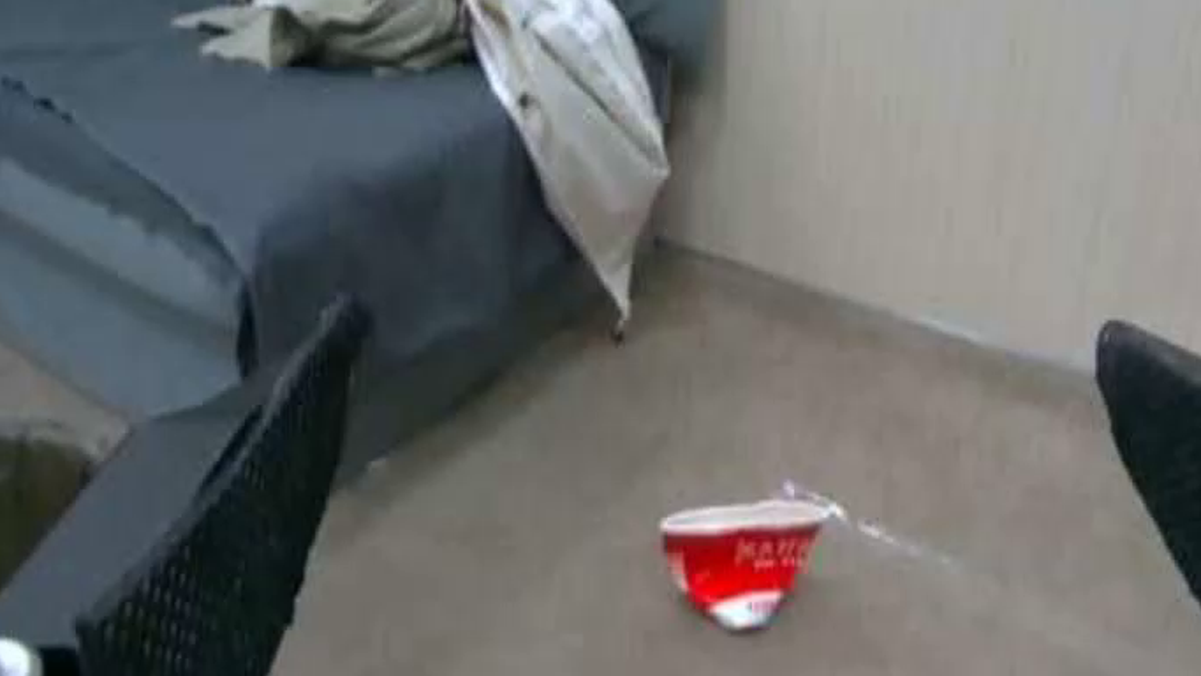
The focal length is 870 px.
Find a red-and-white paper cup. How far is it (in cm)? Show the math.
Position in the image: (735, 558)
Opposite edges: (673, 575), (806, 559)
Apparent span = sqrt((806 - 673)^2 + (575 - 559)^2) = 134 px
True span ≈ 12.5 cm
Depth = focal length * true span / apparent span = 870 * 12.5 / 134 = 81.2 cm
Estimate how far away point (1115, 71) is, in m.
1.068
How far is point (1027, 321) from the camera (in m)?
1.204
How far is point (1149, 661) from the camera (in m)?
0.794
